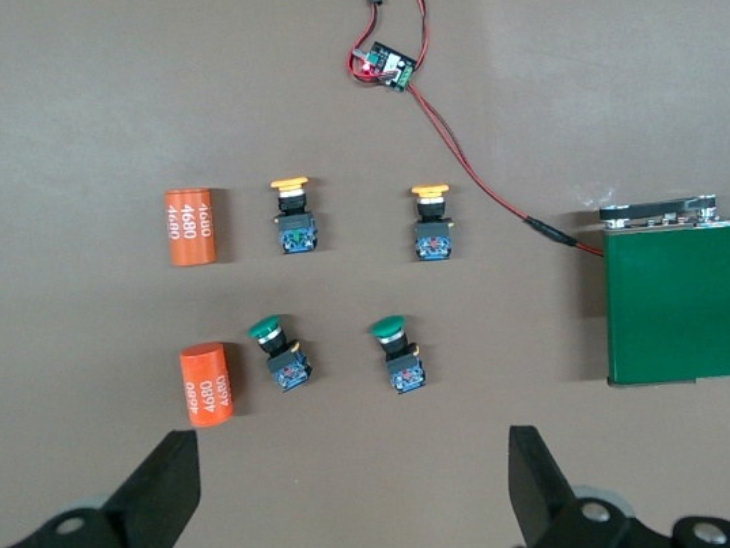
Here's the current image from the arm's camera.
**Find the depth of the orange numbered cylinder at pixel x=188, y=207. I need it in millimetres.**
Approximately 543 mm.

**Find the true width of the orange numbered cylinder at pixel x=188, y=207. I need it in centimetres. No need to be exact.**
About 5 cm, judging by the image.

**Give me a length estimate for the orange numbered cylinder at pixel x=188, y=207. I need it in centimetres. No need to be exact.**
Best guess, 8 cm.

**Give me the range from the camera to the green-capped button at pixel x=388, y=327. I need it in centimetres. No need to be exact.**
Roughly 57 cm.

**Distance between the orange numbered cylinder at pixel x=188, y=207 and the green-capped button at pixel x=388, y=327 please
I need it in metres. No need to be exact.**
That's roughly 0.24 m.

